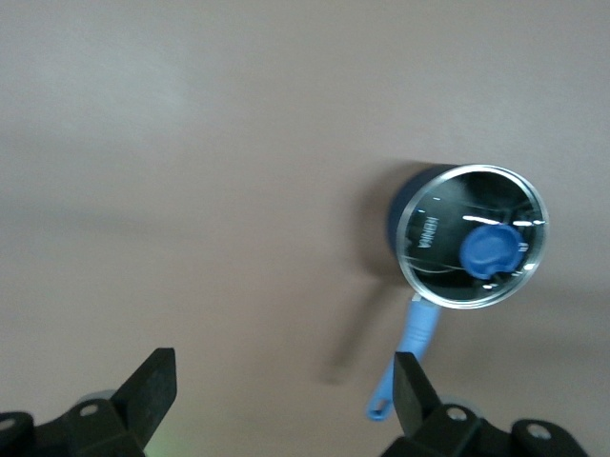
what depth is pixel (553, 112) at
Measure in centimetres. The depth is 47.7 centimeters.
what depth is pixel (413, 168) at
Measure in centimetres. The depth is 48.7 centimeters.
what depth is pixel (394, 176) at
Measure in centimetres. The depth is 48.9 centimeters.
